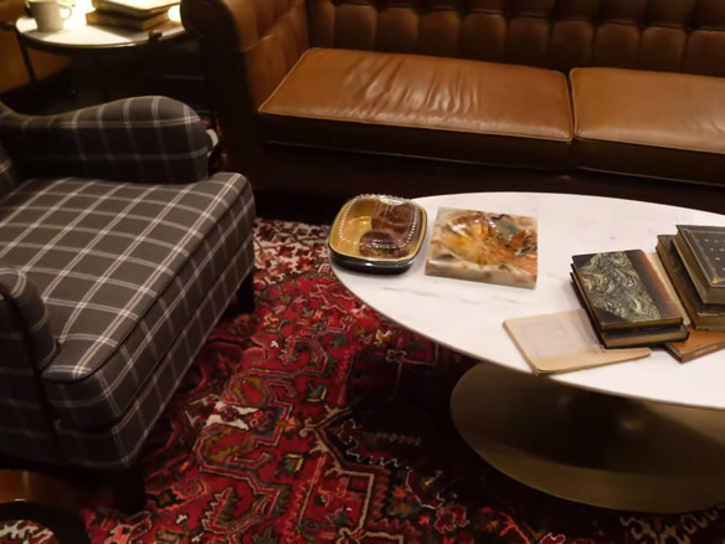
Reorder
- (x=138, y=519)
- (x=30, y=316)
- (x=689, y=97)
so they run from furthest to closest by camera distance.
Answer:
(x=689, y=97) > (x=138, y=519) > (x=30, y=316)

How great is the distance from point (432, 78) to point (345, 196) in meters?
0.47

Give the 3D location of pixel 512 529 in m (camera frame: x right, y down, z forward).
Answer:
(0.30, 0.52, 1.35)

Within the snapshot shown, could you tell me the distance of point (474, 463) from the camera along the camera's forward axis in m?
1.48

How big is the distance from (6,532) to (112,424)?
0.36m

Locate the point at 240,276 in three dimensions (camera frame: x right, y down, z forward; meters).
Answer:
(-0.30, 0.01, 1.69)

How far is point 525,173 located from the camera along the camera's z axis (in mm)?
1996

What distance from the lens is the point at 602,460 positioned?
57.2 inches

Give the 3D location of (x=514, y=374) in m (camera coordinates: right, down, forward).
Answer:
(0.37, 0.25, 1.64)

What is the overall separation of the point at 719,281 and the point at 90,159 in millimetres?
1400

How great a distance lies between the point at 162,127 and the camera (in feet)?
5.18

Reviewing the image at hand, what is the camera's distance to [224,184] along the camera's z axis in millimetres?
1629

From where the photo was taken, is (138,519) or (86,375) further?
(138,519)

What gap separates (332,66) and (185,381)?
113cm

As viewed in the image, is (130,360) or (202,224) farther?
(202,224)

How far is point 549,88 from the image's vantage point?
213 cm

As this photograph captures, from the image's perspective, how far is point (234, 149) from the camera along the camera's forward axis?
7.04 ft

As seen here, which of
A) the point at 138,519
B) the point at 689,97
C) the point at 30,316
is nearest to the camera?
the point at 30,316

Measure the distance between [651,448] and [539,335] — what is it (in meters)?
0.54

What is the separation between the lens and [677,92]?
206cm

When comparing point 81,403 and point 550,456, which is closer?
point 81,403

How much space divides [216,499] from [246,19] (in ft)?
4.25

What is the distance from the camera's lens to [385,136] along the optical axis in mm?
1990
